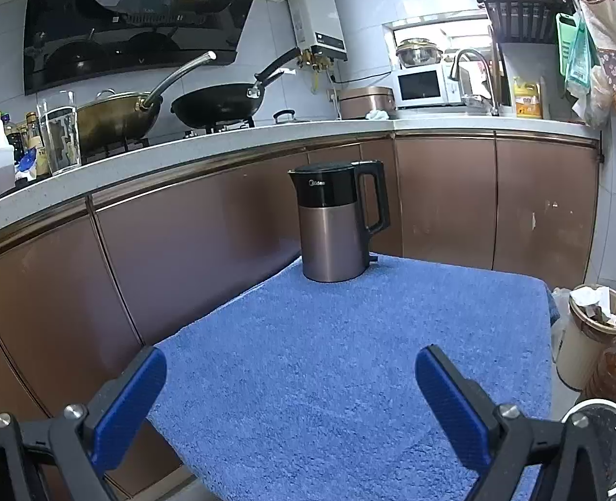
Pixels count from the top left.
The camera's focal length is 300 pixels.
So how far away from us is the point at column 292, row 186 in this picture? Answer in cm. The camera is 75.5 cm from the point at column 292, row 186.
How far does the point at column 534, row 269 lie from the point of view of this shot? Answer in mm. The depth is 975 mm.
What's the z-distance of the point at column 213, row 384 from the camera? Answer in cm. 37.5 cm or so.
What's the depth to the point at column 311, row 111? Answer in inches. 62.9 in.
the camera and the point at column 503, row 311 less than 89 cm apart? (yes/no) Yes
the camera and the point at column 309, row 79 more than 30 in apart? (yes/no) Yes
